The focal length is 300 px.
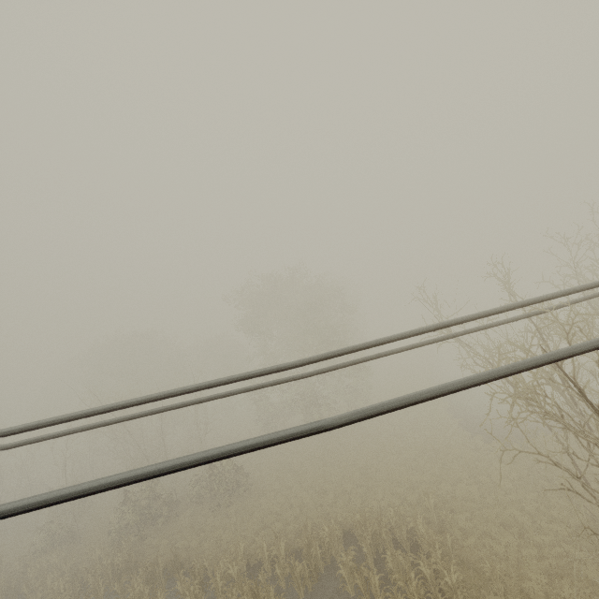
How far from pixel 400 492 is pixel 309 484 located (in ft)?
22.8

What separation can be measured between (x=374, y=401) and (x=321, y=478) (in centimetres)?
1617

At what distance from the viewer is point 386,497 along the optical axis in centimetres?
1805

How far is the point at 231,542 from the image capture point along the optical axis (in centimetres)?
1833

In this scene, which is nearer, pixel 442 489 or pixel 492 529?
pixel 492 529

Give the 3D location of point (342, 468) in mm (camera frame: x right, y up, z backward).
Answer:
(3204, -12709, -22531)

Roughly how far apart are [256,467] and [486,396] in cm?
2321

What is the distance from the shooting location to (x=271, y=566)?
15.2 meters

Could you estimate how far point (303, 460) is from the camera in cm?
2625

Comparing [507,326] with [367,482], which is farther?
[507,326]

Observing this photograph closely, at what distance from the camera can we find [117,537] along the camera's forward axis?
21828 mm

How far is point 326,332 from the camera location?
28891mm

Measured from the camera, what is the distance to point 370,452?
78.9ft

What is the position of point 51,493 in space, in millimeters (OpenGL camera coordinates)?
(-1326, -1040, -1604)

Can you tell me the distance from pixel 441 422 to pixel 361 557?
48.9ft

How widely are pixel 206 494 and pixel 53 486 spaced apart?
1318 inches

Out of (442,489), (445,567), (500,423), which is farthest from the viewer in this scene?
(500,423)

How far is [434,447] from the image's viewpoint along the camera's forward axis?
2228 cm

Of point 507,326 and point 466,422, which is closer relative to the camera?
point 466,422

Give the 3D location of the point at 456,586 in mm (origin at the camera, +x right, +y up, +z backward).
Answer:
(5696, -10424, -10883)

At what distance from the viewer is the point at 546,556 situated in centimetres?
1198

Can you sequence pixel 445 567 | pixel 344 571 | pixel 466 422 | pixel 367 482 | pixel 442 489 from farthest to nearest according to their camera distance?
pixel 466 422 > pixel 367 482 > pixel 442 489 > pixel 344 571 > pixel 445 567

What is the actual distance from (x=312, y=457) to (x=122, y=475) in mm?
28275
